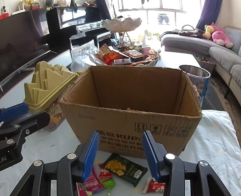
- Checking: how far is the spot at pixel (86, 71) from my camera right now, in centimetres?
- About 27.8 centimetres
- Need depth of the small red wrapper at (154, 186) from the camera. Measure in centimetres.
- About 17.0 centimetres
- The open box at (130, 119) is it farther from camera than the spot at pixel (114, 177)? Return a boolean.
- False
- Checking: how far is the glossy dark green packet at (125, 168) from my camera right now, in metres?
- About 0.209 metres
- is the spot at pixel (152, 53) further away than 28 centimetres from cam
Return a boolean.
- True
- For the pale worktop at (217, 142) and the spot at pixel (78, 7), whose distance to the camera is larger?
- The spot at pixel (78, 7)
